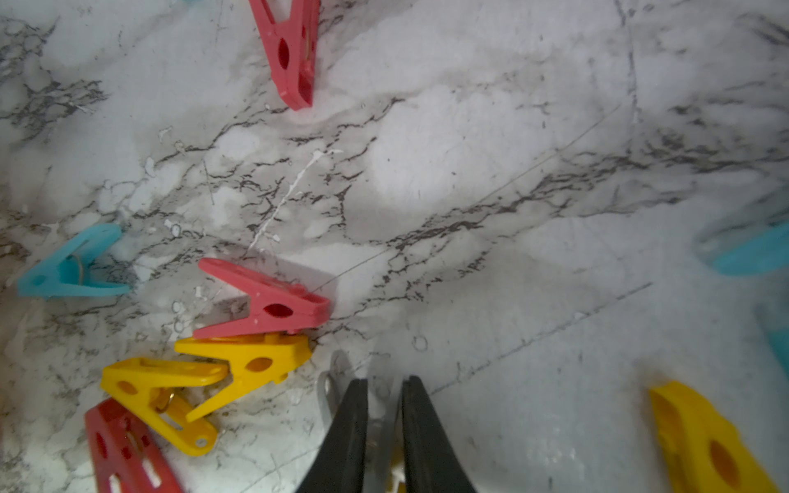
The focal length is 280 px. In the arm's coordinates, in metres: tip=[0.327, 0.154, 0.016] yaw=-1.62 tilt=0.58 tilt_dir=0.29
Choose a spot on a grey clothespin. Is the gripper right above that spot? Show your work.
Grey clothespin: pixel (383, 409)
Where the gripper would land: (390, 388)
Error right in the picture ~ -0.003 m
Error up in the picture ~ -0.008 m
Picture right, in the arm's axes = (cos(yaw), sin(yaw)) = (cos(-1.62), sin(-1.62)) = (-0.049, -0.999)
Picture up, in the arm's axes = (-sin(yaw), cos(yaw)) = (0.999, -0.049)
Move = error right * picture right + error up * picture up = -0.003 * (-0.049, -0.999) + (-0.008) * (0.999, -0.049) = (-0.008, 0.003) m
Goal = tip + move = (0.327, 0.154) + (-0.008, 0.003) = (0.319, 0.157) m
Length of the move = sqrt((-0.008)**2 + 0.003**2) = 0.009 m
Lined up (within 0.02 m)? 0.009 < 0.02, so yes
